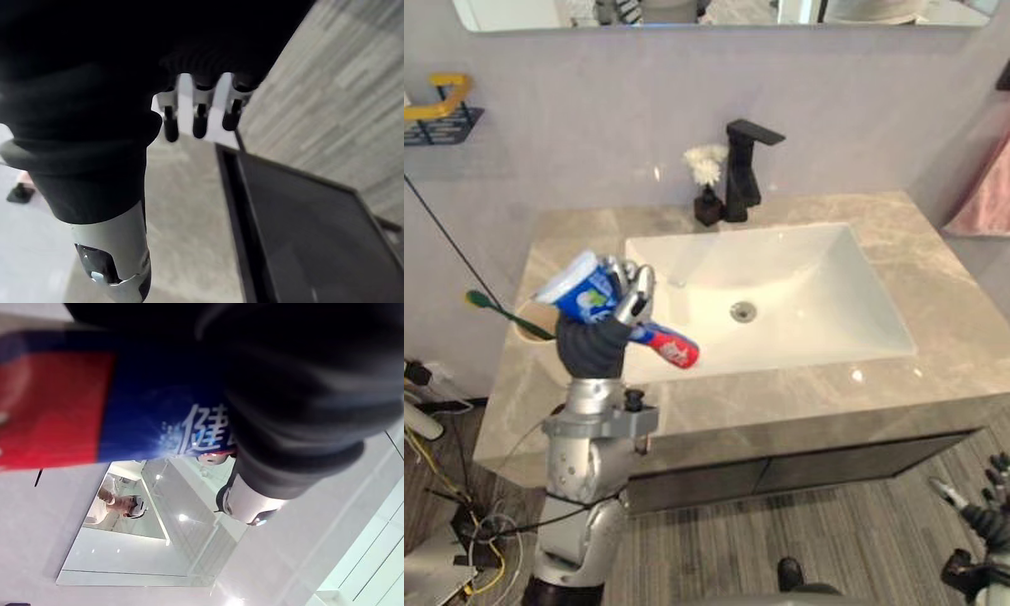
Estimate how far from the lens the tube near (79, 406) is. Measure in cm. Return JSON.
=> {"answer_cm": 7.4}
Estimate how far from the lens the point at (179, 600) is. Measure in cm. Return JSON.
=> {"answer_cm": 90.5}
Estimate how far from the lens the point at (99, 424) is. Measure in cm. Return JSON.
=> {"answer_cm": 7.8}
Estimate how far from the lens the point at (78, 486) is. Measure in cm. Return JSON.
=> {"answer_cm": 51.0}
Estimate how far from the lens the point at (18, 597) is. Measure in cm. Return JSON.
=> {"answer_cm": 56.4}
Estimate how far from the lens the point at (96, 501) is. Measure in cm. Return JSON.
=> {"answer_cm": 54.3}
